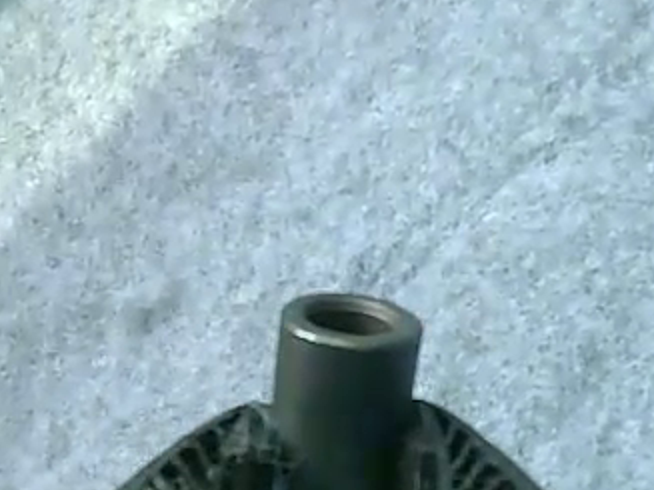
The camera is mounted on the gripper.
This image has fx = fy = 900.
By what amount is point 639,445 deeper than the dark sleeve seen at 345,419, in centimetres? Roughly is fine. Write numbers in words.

six centimetres

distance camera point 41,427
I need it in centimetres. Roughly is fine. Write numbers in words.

twenty-two centimetres

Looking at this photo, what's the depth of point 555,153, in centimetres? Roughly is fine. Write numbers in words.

eighteen centimetres

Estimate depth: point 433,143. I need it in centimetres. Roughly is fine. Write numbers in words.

nineteen centimetres

